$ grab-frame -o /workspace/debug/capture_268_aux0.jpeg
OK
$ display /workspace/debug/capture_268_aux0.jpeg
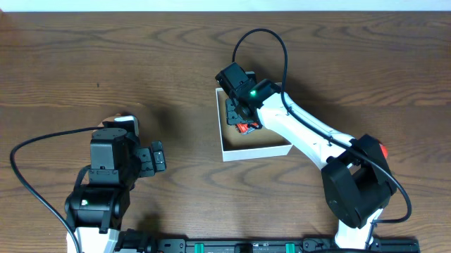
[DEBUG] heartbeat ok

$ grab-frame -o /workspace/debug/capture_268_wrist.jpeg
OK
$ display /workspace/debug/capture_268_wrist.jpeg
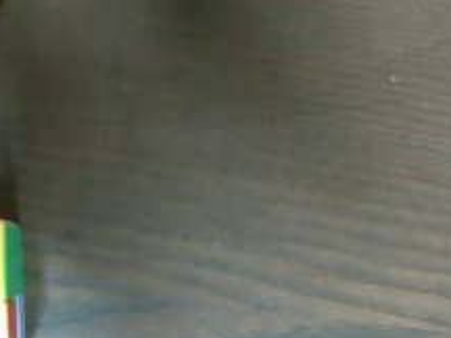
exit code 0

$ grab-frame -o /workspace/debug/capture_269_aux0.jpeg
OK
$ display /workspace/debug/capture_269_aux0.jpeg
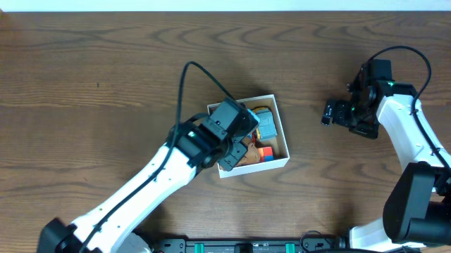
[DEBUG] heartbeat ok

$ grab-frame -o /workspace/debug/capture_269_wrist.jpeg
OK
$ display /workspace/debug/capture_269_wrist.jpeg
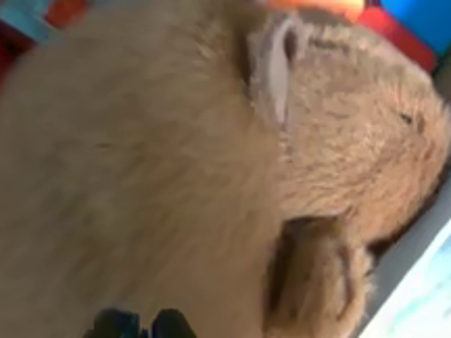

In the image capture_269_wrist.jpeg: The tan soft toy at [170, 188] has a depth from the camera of one hundred twenty-four millimetres.
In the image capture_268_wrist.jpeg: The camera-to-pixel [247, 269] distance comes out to two hundred sixty-nine millimetres.
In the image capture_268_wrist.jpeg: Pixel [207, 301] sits two hundred sixty-four millimetres from the camera.
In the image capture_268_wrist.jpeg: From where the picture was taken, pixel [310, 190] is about two hundred seventy-seven millimetres away.
